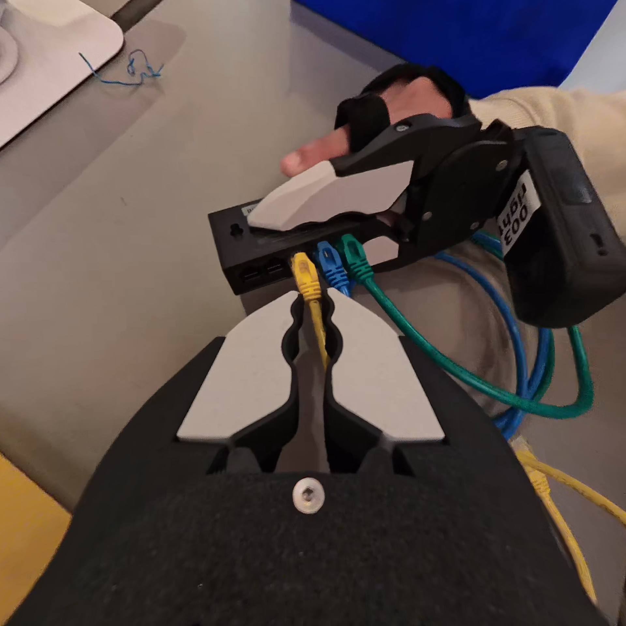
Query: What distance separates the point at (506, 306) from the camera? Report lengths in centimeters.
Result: Approx. 21.3 centimeters
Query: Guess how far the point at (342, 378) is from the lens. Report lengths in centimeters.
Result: Approx. 7.8 centimeters
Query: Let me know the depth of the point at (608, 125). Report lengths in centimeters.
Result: Approx. 19.5 centimeters
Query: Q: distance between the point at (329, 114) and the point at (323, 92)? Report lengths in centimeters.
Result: Approx. 2.8 centimeters
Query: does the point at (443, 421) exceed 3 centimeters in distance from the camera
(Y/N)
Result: Y
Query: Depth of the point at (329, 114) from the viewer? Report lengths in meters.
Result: Approx. 0.254 meters
